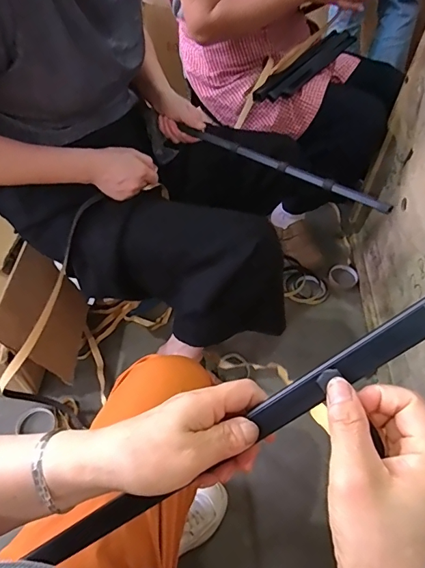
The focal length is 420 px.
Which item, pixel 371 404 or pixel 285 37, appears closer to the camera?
pixel 371 404

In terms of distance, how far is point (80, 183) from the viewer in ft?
2.19

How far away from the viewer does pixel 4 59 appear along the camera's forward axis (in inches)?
19.81

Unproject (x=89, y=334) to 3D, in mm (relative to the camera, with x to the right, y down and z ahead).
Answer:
(-304, 126, 1026)

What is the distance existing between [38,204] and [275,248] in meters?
0.39

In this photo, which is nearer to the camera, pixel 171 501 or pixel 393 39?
pixel 171 501

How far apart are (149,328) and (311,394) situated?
82.8 cm

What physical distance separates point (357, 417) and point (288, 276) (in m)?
0.98

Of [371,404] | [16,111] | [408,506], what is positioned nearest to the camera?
[408,506]

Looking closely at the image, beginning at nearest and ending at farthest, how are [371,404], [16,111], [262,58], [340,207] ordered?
1. [371,404]
2. [16,111]
3. [262,58]
4. [340,207]

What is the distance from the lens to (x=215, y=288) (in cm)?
67.9

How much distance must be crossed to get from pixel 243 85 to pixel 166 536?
948 mm

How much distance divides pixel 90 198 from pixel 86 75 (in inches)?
7.43

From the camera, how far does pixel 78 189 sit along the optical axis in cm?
67.4

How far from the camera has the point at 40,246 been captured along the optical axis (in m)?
0.72

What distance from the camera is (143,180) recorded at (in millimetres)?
670

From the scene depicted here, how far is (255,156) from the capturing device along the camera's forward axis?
2.189 ft

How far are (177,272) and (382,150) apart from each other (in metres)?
0.74

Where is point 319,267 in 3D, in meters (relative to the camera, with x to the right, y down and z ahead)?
(0.308, -0.046, 1.195)

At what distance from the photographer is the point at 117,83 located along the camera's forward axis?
24.82 inches

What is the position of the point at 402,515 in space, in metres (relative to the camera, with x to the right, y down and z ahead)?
(0.096, 0.117, 0.210)

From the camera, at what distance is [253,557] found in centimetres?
77.4

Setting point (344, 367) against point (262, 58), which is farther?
point (262, 58)
